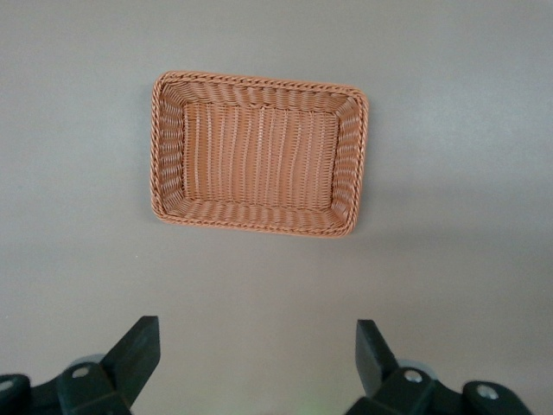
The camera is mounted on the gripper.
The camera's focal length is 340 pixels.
the basket seen at (262, 155) span (centimetres): 34.4
the basket seen at (262, 155) z-depth (centimetres): 59.7
width of the basket seen at (262, 155) (centimetres): 24.3
